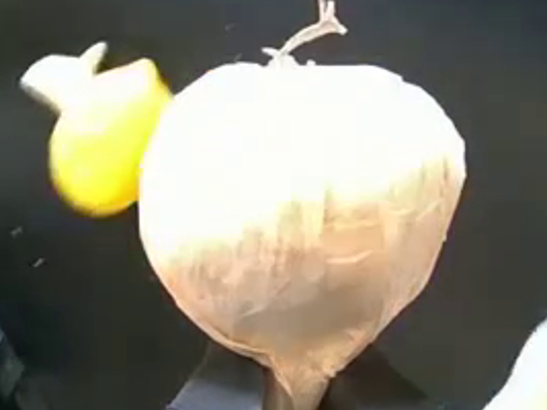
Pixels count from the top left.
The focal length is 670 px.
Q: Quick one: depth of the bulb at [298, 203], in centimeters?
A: Estimated at 8.7 centimeters.
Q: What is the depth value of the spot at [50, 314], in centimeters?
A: About 36.9 centimeters.
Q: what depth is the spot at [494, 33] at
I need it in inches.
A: The depth is 9.4 inches.
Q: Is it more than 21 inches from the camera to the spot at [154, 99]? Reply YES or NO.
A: NO
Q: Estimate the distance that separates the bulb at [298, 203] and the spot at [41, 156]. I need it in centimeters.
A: About 32.6 centimeters, straight-line.
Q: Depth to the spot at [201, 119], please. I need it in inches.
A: 3.7 inches.
